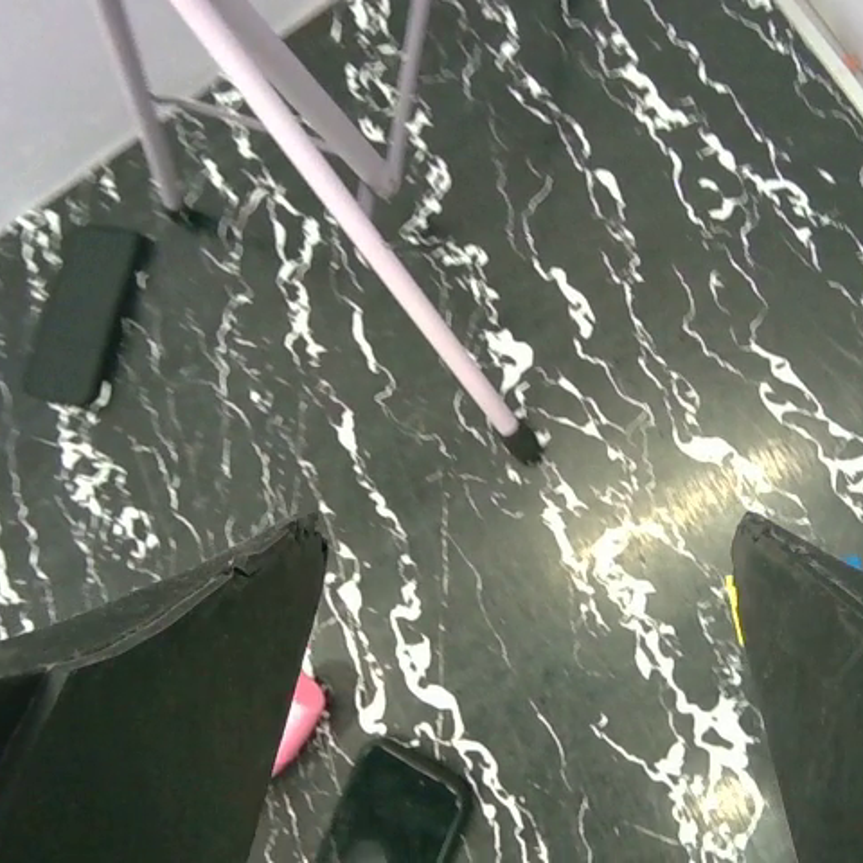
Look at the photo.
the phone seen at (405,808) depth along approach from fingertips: 2.0 centimeters
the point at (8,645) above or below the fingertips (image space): below
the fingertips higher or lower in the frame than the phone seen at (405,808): higher
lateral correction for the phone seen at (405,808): left
